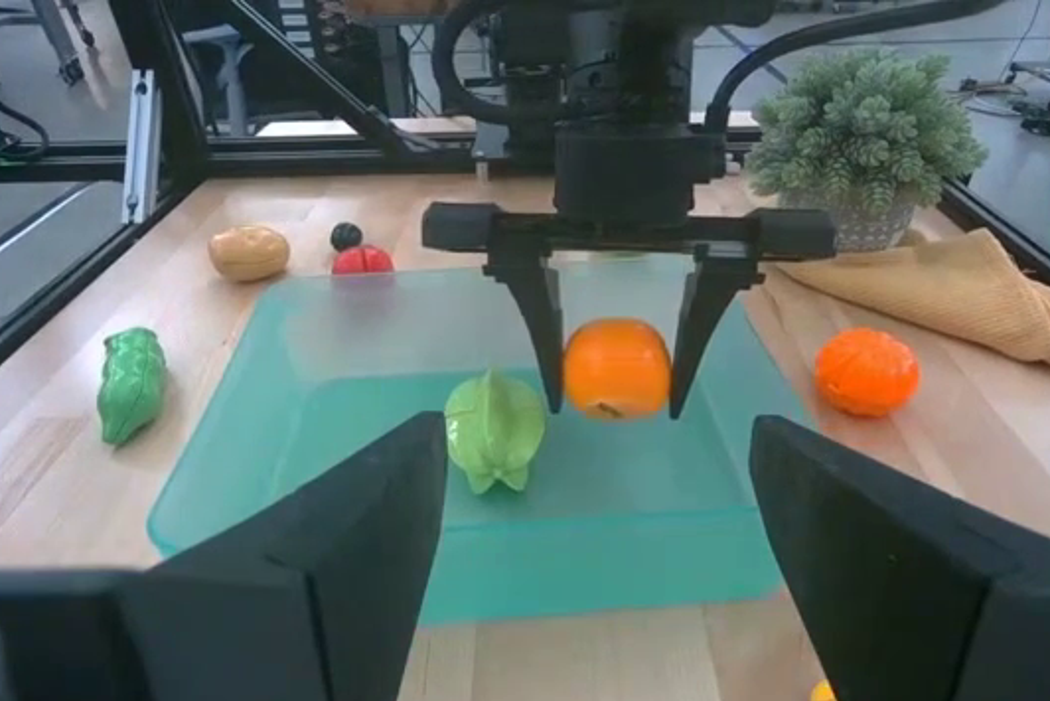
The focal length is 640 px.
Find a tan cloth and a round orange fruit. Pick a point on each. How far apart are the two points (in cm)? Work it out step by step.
Tan cloth: at (974, 289), depth ≈ 40.8 cm
Round orange fruit: at (614, 368), depth ≈ 29.3 cm
Offset across the image ≈ 25.0 cm
Depth offset = 40.8 − 29.3 = 11.5 cm
Straight-line distance = √(offset across the image² + depth offset²) = √(25.0² + 11.5²) = 27.5 cm
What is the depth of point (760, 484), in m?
0.10
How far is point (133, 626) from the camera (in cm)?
3.7
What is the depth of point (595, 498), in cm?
31.6
